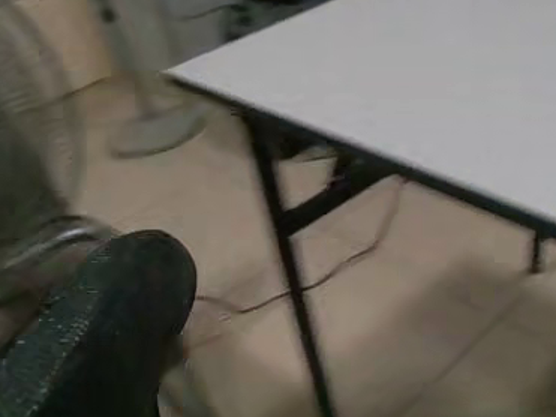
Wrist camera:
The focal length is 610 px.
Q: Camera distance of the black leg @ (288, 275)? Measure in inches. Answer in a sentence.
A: The camera is 29.8 in from the black leg @ (288, 275).
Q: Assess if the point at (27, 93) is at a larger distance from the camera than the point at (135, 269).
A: Yes.
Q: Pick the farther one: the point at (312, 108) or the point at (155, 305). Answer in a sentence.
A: The point at (312, 108) is further away.
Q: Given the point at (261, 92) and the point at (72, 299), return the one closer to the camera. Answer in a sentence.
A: The point at (72, 299) is the nearer one.
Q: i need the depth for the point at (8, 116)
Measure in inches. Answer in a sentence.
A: The depth is 26.9 in.
